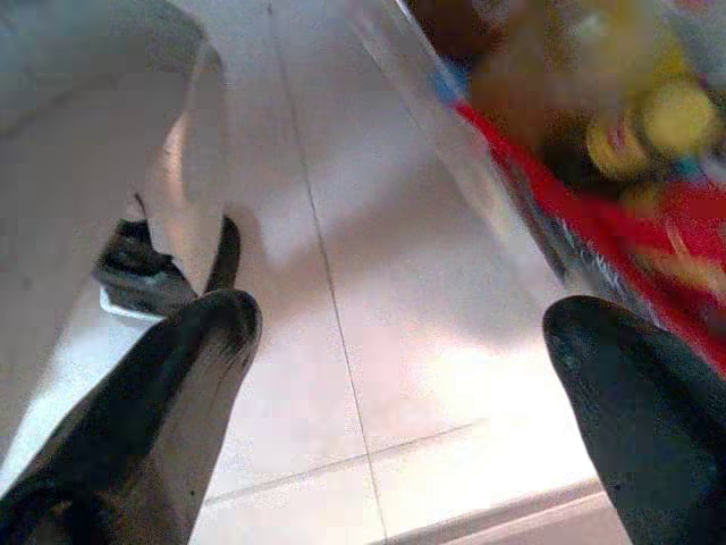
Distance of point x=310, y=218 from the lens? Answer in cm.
55.9
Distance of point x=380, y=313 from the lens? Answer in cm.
56.0
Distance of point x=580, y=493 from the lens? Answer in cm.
57.0
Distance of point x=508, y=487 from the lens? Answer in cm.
56.7
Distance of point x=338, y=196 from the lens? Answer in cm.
56.1
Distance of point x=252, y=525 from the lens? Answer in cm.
55.6
